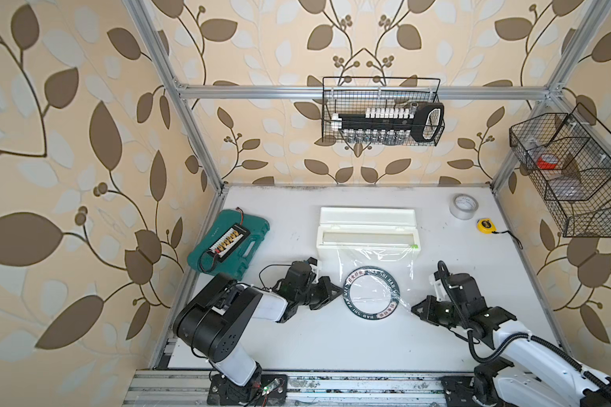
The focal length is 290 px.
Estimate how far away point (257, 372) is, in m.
0.673
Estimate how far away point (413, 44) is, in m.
0.841
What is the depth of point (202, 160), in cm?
114.4
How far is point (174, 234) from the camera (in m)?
0.955
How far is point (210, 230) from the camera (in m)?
1.021
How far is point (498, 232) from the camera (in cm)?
106.5
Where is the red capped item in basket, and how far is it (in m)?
(545, 161), 0.820 m
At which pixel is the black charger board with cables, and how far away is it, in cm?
(223, 248), 96.0 cm
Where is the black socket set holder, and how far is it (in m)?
(422, 123), 0.856 m
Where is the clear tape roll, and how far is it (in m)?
(462, 206), 1.154 m
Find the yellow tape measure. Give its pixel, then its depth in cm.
(484, 225), 106.4 cm
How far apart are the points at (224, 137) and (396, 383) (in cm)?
99.5
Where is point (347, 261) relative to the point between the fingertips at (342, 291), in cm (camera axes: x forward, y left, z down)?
2.0, -1.7, -9.2
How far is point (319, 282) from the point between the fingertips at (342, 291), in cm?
10.5
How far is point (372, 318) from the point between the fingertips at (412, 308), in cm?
11.9
